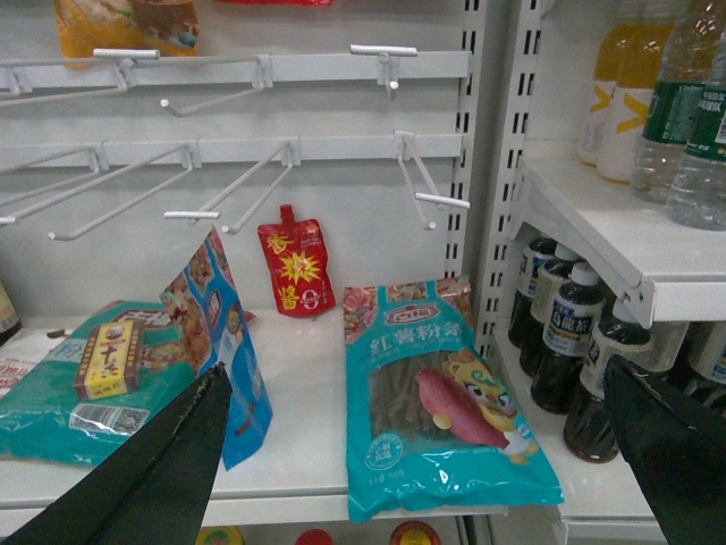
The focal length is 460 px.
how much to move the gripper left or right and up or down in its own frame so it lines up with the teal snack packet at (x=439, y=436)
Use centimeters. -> You'd move 6.0 cm to the right and 29.3 cm down.
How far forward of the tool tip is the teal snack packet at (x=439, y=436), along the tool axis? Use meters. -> 0.239 m more.
